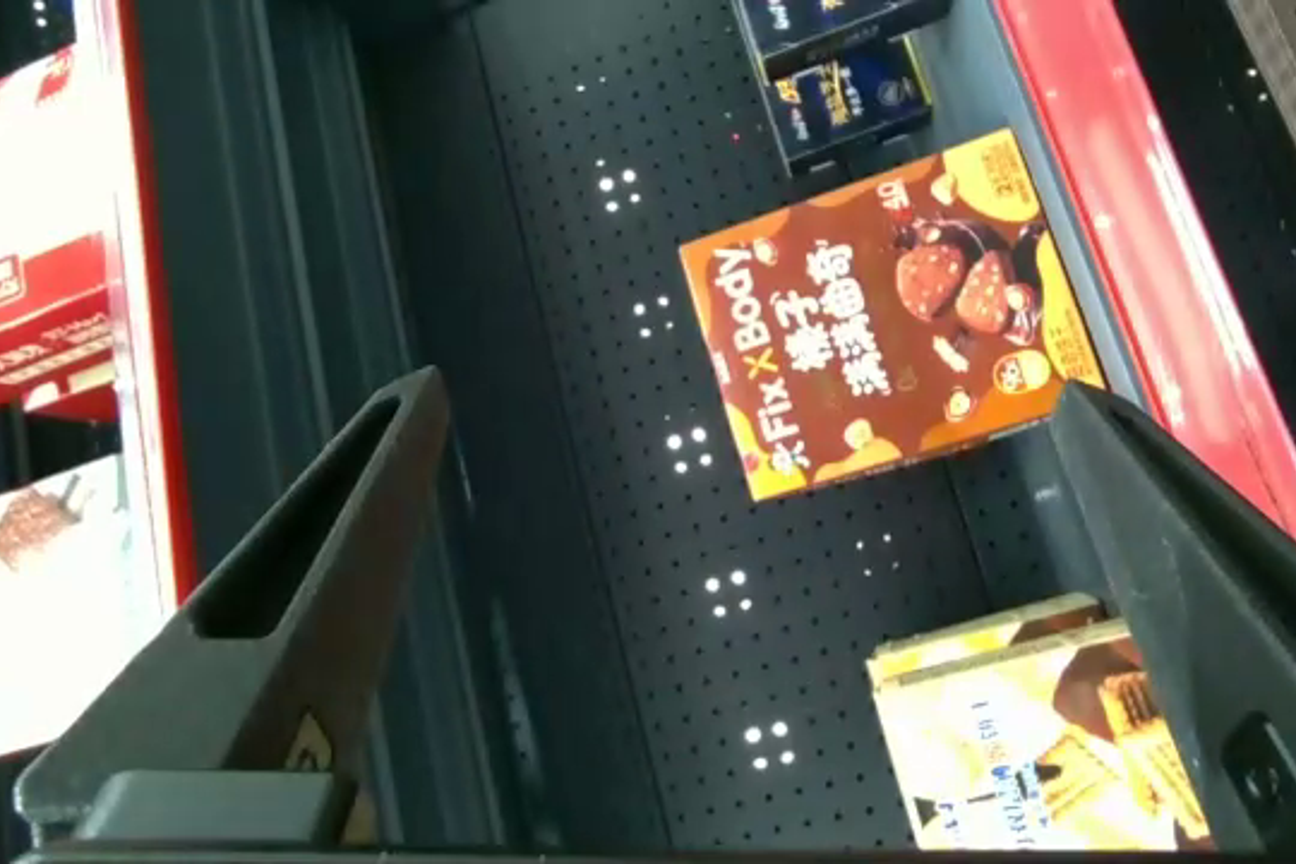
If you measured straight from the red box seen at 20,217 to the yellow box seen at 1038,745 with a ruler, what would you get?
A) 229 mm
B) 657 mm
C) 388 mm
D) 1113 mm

B

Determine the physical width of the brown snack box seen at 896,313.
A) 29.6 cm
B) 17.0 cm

B

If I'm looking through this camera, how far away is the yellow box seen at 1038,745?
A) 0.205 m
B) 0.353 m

B

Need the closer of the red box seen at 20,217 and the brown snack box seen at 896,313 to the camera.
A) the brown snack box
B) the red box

A

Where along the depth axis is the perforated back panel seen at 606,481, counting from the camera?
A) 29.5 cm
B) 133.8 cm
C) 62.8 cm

C

